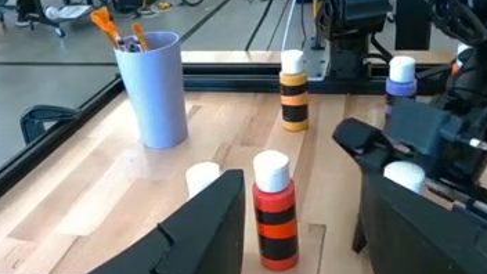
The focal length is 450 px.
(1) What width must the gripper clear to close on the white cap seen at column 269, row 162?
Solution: 2.5 centimetres
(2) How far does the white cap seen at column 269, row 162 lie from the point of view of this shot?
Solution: 33.5 centimetres
